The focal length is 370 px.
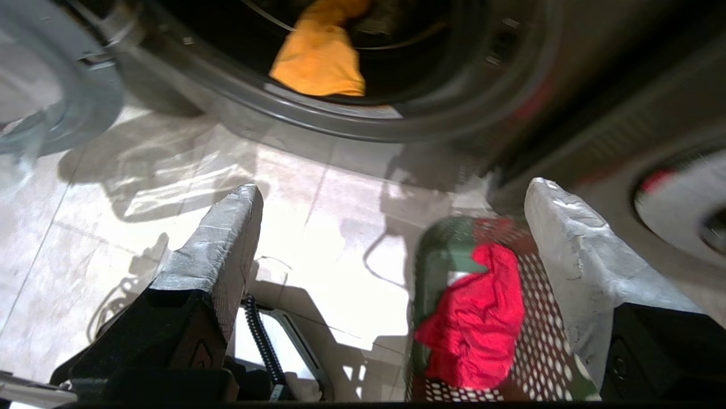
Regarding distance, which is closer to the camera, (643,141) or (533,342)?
(643,141)

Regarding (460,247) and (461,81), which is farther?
(460,247)

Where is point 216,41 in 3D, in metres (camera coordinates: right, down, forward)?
(-0.222, -0.246, 0.544)

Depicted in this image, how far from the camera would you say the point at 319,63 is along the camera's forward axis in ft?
1.850

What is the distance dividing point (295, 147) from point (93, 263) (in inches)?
24.85

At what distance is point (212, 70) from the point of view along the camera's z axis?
610 millimetres

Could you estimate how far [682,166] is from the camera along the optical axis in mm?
361

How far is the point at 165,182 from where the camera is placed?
97.8cm

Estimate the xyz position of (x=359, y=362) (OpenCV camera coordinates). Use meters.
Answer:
(-0.014, 0.373, 0.870)

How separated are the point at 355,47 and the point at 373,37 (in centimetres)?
3.5

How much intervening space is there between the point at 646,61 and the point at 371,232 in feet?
2.193

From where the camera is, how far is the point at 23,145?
1.649ft

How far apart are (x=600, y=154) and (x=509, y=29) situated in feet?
0.657

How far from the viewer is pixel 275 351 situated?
67.0cm

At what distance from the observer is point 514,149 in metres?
0.577

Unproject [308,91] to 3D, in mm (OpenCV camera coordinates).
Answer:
(-90, -181, 579)

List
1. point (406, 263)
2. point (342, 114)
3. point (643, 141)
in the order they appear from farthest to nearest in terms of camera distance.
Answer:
point (406, 263) → point (342, 114) → point (643, 141)

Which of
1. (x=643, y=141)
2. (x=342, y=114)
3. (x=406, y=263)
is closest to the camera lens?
(x=643, y=141)

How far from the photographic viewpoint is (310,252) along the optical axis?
91.9cm

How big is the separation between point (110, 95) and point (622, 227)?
0.828m

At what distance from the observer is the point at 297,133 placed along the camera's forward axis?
2.440ft

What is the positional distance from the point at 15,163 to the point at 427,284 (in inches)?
30.59
